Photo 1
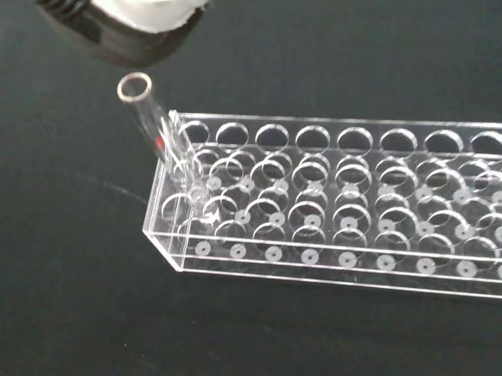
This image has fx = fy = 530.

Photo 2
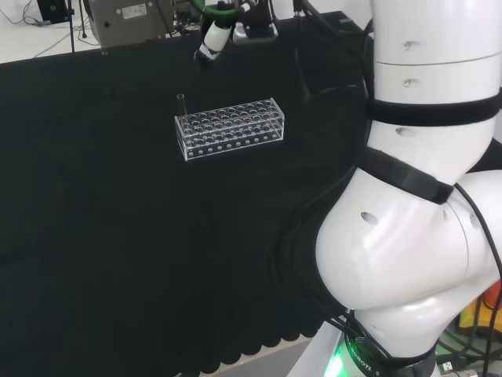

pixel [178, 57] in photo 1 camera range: 438 mm
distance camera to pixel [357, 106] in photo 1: 396 mm
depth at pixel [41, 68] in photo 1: 452 mm
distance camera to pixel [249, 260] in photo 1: 348 mm
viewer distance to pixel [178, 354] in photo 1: 332 mm
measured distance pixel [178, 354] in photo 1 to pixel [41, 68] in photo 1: 273 mm
